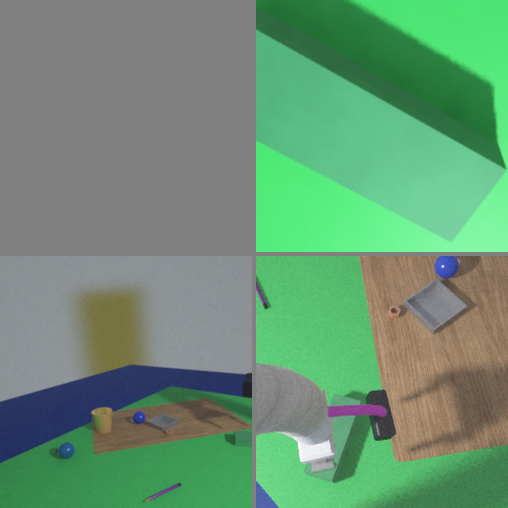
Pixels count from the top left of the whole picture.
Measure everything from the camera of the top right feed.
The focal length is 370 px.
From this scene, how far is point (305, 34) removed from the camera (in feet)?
0.690

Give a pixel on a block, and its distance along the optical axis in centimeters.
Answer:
[347, 123], 19.4 centimeters

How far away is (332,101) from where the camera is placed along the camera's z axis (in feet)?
0.626

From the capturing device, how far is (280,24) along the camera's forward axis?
204mm

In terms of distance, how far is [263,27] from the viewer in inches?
7.44
